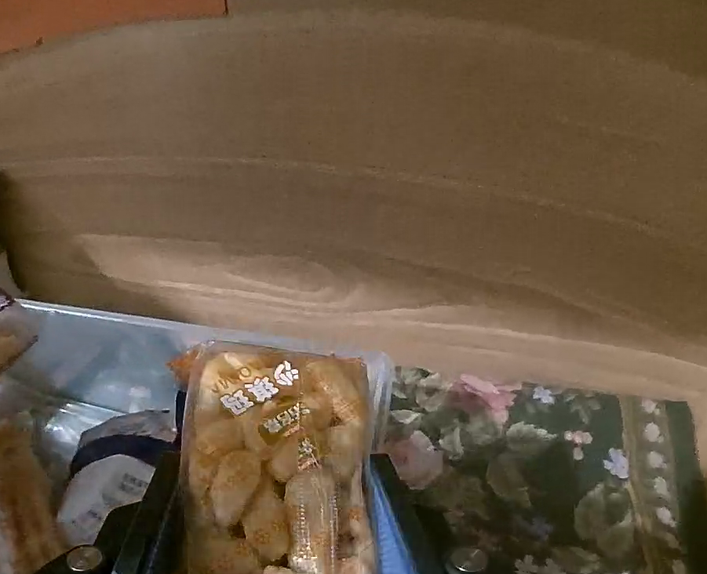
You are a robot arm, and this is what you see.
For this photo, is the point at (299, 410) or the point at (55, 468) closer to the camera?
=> the point at (299, 410)
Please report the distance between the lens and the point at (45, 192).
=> 27.3 cm
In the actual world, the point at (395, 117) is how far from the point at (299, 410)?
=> 15.6 cm
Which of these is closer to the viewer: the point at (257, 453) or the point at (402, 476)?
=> the point at (257, 453)
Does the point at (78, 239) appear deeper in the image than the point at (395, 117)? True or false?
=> true
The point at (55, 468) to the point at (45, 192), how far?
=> 18.2 cm
